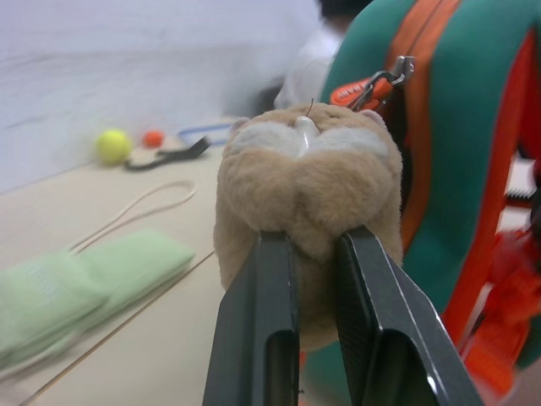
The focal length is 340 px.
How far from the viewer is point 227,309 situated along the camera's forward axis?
2.66 inches

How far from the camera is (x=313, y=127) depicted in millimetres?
111

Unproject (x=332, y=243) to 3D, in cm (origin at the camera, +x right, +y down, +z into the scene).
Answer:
(1.5, 0.9, 8.0)

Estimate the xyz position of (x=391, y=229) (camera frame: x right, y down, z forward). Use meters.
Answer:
(0.034, 0.007, 0.094)

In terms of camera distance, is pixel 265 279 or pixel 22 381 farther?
pixel 22 381

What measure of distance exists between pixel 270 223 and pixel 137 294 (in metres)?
0.306

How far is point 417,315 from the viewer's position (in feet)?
0.200

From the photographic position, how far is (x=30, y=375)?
27.4 cm

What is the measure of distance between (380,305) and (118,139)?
2.337 feet

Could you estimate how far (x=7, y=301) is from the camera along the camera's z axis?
0.330 meters

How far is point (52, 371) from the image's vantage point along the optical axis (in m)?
0.277

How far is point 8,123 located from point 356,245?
2.255ft

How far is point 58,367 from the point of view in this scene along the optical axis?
0.917ft

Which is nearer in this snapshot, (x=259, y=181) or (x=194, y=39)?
(x=259, y=181)

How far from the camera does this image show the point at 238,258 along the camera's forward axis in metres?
0.097

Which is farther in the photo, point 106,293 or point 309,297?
point 106,293

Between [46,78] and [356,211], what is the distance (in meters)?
0.695

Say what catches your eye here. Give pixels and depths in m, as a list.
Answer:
- plush hamster (305, 182): 0.082 m
